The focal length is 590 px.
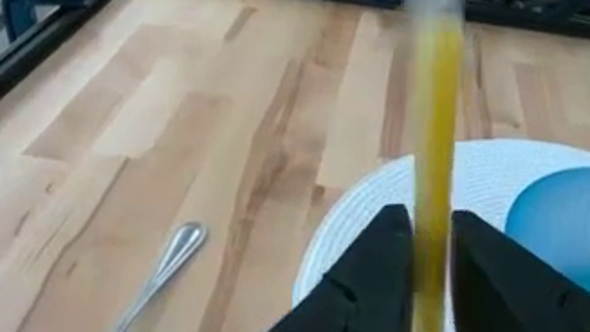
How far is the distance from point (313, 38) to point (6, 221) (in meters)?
0.338

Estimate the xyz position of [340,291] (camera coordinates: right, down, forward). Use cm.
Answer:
(0.6, 1.5, 7.3)

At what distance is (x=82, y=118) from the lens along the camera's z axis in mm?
504

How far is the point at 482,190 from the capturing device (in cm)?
44.7

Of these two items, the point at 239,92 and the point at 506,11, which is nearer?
the point at 239,92

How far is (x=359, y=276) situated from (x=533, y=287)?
0.073 ft

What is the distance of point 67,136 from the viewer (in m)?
0.485

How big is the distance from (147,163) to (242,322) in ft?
0.533

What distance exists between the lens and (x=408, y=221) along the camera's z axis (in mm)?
99

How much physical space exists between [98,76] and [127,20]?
0.109 metres

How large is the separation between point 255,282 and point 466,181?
186 mm

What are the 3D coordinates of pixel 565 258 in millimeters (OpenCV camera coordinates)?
(182, 63, 374)

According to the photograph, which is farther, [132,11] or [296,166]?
[132,11]

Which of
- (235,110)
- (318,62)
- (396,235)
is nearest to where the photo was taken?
(396,235)

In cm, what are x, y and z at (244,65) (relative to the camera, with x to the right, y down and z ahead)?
(-4.7, -9.8, 57.5)

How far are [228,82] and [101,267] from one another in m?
0.223

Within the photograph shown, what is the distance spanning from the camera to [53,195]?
43.6cm

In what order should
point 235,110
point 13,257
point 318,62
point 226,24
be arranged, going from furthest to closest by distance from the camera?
point 226,24, point 318,62, point 235,110, point 13,257

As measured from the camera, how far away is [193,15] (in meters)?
0.648

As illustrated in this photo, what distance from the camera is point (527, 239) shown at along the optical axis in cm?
35.5

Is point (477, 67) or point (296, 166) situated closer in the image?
point (296, 166)

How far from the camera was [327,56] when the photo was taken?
1.947 ft

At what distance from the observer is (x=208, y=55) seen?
0.587 m
